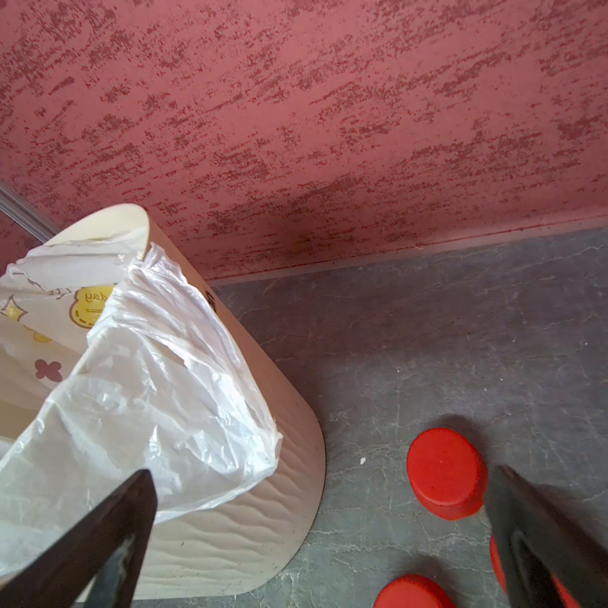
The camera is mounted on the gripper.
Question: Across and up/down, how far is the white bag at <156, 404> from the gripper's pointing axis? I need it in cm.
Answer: Shift 8.3 centimeters to the left and 3.5 centimeters down.

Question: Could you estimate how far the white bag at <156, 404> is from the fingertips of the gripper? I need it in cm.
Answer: 11.4 centimeters in a straight line.

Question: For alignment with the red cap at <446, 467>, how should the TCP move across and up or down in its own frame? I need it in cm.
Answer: The alignment correction needed for the red cap at <446, 467> in the tool frame is 11.4 centimeters to the right and 17.6 centimeters down.

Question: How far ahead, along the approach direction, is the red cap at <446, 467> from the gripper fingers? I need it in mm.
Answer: Around 149 millimeters forward.

